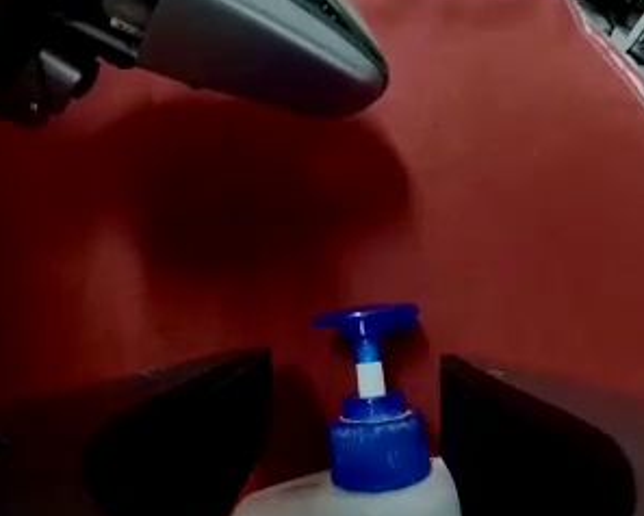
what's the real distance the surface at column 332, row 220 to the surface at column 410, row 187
~4.7 cm
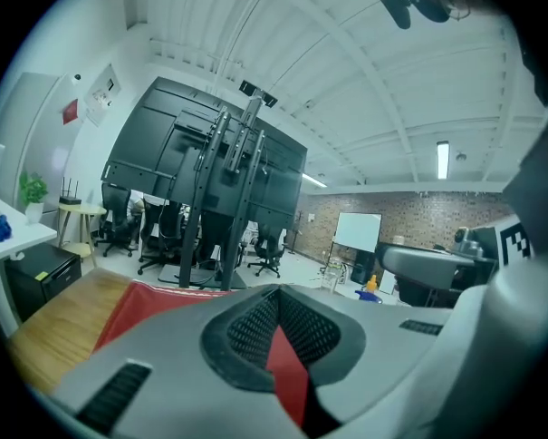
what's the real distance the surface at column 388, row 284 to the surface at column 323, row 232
~282.0 cm
